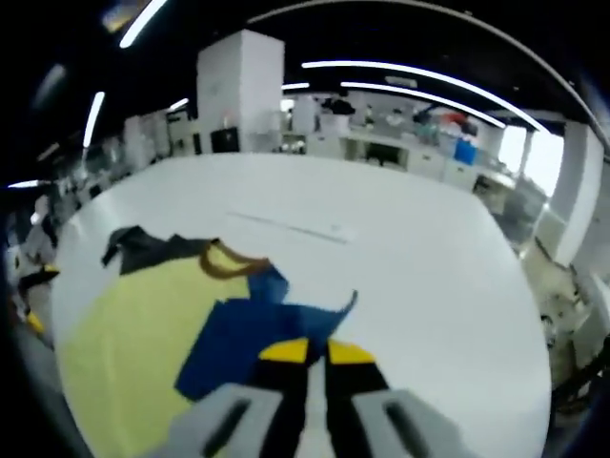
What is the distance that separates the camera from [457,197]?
2.025 feet

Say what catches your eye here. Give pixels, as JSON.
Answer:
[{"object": "blue sleeve", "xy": [250, 334]}]

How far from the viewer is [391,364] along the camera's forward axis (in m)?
0.183

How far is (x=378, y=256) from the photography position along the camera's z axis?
33.1cm

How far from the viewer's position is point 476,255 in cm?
33.5

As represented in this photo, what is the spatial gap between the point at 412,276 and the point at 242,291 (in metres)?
0.258

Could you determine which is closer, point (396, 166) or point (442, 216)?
point (442, 216)

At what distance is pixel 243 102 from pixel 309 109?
3.169 feet

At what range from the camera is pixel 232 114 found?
7.082 ft

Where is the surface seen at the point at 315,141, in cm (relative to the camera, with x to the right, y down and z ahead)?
(3.1, -122.8, 210.3)

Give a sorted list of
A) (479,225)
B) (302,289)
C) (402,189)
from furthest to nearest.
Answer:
1. (402,189)
2. (479,225)
3. (302,289)

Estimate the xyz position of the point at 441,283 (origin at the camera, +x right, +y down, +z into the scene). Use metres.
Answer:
(0.210, 0.060, 0.276)

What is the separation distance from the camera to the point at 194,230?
39.0 centimetres

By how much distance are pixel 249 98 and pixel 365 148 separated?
6.280ft

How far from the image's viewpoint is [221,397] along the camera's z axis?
0.047 metres

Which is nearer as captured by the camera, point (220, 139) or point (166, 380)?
point (166, 380)

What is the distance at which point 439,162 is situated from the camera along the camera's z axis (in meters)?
1.676

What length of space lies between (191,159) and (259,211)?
1.121 meters
